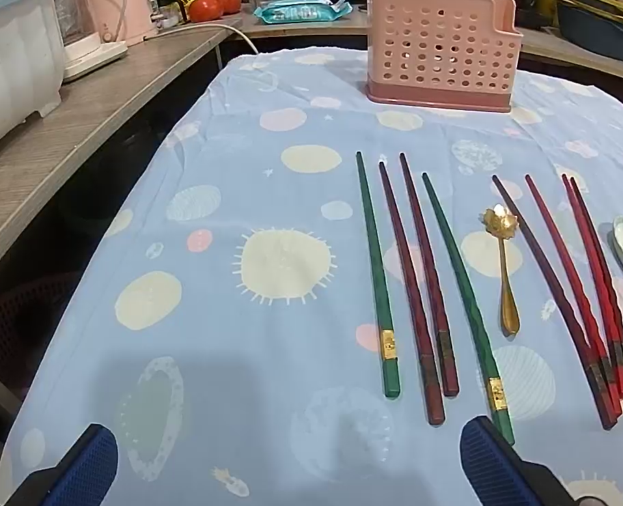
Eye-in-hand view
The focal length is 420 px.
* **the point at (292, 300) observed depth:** 254mm
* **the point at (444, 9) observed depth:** 391mm
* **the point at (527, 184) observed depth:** 345mm
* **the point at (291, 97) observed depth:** 478mm
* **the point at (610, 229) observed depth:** 301mm
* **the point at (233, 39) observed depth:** 788mm
